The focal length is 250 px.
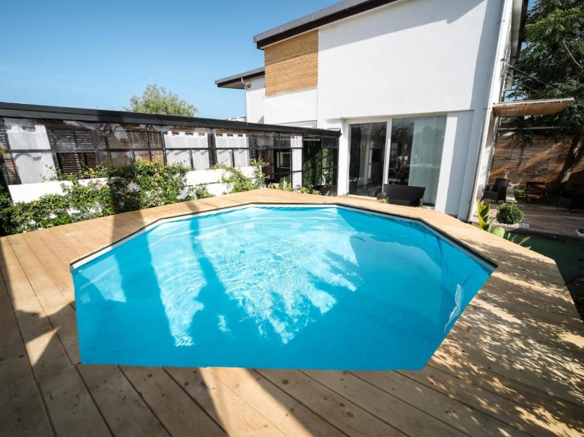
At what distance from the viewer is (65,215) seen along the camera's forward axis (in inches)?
202

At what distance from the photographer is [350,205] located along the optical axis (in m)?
6.35

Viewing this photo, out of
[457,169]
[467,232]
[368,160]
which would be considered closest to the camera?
[467,232]

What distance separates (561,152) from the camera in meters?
11.7

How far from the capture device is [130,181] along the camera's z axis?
581 centimetres

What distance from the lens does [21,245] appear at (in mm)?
4056

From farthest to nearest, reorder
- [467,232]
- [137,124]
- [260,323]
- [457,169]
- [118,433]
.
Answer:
[457,169] > [137,124] > [467,232] > [260,323] > [118,433]

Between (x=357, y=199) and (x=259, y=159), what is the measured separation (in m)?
3.87

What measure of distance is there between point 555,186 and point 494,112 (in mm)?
8481

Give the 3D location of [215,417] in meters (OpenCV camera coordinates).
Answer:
(-0.43, 1.12, 1.43)

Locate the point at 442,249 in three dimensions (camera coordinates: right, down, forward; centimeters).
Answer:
(274, 56, 447)

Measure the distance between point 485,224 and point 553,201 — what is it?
872cm

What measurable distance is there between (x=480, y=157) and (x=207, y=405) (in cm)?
835

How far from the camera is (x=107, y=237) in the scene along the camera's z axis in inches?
172

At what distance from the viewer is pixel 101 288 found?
3670 mm

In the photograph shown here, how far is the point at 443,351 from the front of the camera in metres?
1.87

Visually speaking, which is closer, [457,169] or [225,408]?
[225,408]

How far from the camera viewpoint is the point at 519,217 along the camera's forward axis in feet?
21.9

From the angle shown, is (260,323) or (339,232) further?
(339,232)

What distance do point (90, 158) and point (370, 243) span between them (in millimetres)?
6223

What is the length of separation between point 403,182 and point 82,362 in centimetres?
904

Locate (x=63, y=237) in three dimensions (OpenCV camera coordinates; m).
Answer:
(-3.88, 0.31, 4.41)

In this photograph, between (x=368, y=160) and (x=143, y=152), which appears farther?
(x=368, y=160)
